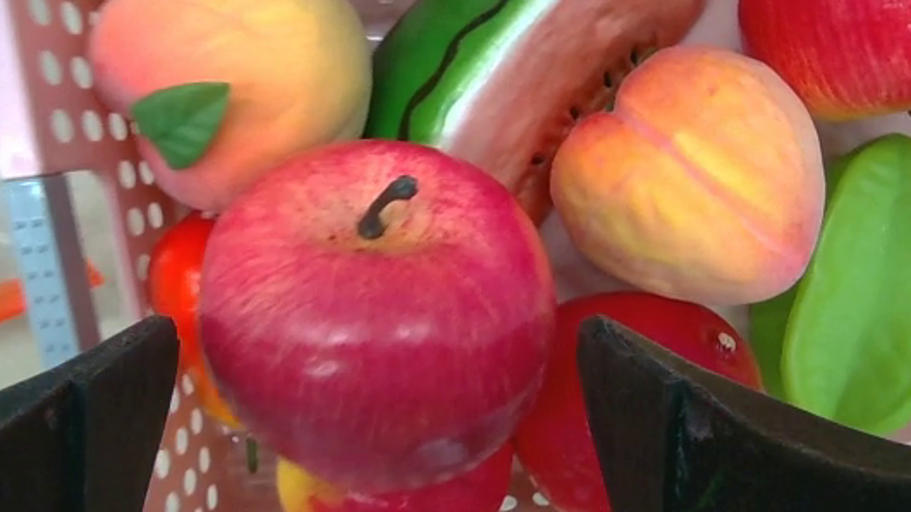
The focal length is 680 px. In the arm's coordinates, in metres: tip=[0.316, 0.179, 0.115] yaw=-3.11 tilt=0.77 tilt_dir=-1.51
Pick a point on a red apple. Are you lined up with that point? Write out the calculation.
Red apple: pixel (375, 311)
Where the gripper would land if lowered vertically: (375, 331)
Offset right in the image ≈ 0.000 m
Offset up in the image ≈ 0.009 m
Image right, in the arm's axes = (cos(yaw), sin(yaw)) = (cos(-3.11), sin(-3.11)) = (-1.000, -0.032)
Image up, in the arm's axes = (-sin(yaw), cos(yaw)) = (0.032, -1.000)
Move = offset right × image right + offset up × image up = 0.000 × (-1.000, -0.032) + 0.009 × (0.032, -1.000) = (0.000, -0.009) m
New position = tip + move = (0.316, 0.179) + (0.000, -0.009) = (0.316, 0.170) m
Distance to move = √(0.000² + (-0.009)²) = 0.009 m
Lined up (within 0.02 m)? 0.009 < 0.02, so yes
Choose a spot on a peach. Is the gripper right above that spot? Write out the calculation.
Peach: pixel (688, 189)
Where the gripper would land if lowered vertically: (375, 331)
Offset right in the image ≈ 0.079 m
Offset up in the image ≈ 0.031 m
Image right, in the arm's axes = (cos(yaw), sin(yaw)) = (cos(-3.11), sin(-3.11)) = (-1.000, -0.032)
Image up, in the arm's axes = (-sin(yaw), cos(yaw)) = (0.032, -1.000)
Move = offset right × image right + offset up × image up = 0.079 × (-1.000, -0.032) + 0.031 × (0.032, -1.000) = (-0.078, -0.034) m
New position = tip + move = (0.316, 0.179) + (-0.078, -0.034) = (0.238, 0.145) m
Distance to move = √((-0.078)² + (-0.034)²) = 0.085 m
Lined up (within 0.02 m)? 0.085 ≥ 0.02, so no
